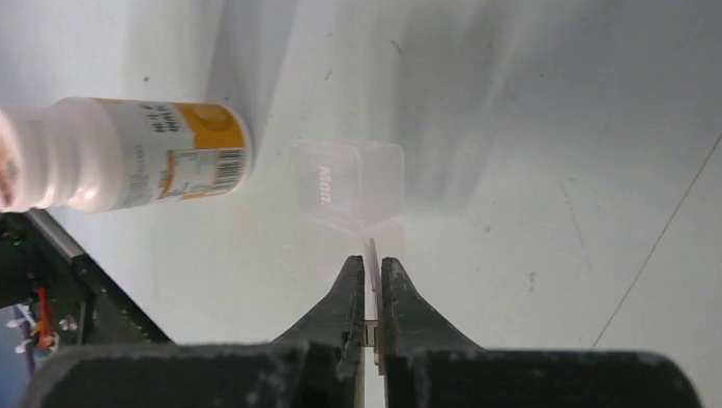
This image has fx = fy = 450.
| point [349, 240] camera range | 21.7 cm |
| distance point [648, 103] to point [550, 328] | 8.8 cm |
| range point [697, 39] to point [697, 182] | 4.3 cm |
